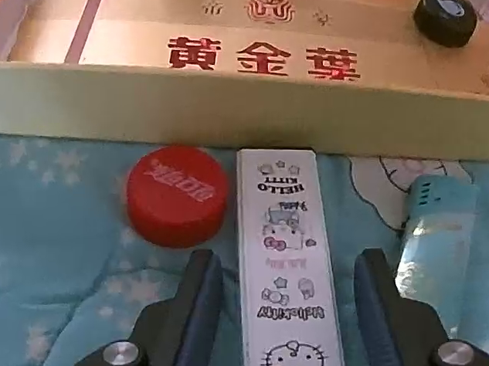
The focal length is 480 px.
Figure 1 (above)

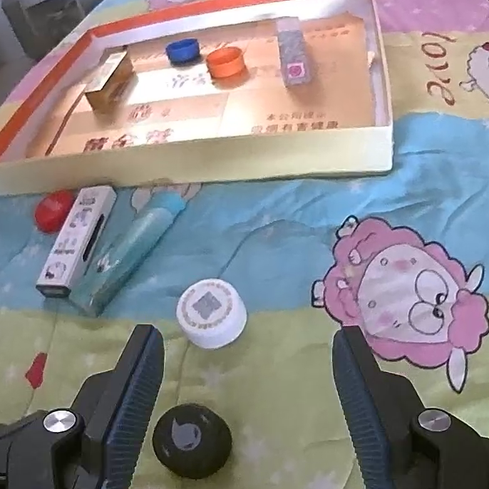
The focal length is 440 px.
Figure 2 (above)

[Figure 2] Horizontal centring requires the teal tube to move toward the right.
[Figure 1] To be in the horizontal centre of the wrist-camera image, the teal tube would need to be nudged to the left.
